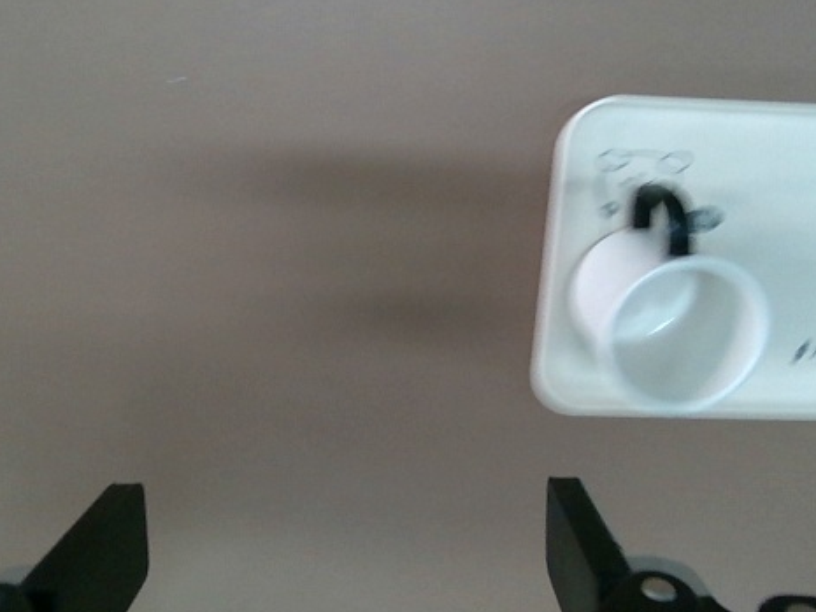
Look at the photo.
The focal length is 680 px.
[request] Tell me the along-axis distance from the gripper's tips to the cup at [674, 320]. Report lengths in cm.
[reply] 29.3
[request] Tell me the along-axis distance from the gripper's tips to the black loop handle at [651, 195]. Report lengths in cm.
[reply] 27.3
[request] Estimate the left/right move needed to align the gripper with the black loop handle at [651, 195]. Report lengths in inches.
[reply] 6.8 to the right
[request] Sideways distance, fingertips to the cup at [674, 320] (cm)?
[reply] 19.9 to the right
